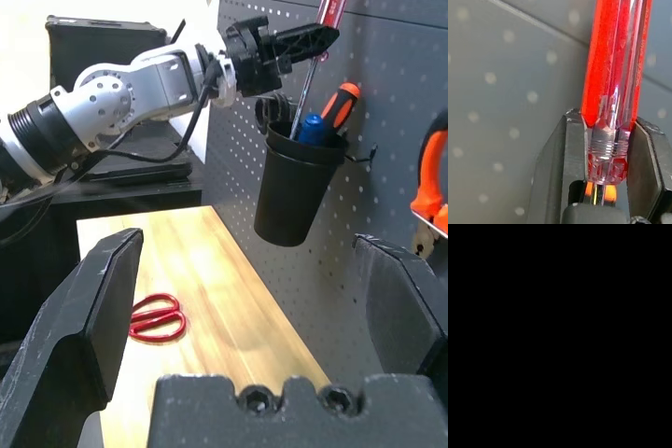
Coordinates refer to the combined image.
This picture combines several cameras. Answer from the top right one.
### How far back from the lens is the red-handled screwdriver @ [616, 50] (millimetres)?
106mm

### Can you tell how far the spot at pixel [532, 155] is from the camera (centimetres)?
16.9cm

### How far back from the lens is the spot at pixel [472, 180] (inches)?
6.8in

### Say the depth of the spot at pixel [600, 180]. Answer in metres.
0.110m

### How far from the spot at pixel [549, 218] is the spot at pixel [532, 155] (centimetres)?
10.5cm

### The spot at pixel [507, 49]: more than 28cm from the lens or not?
no

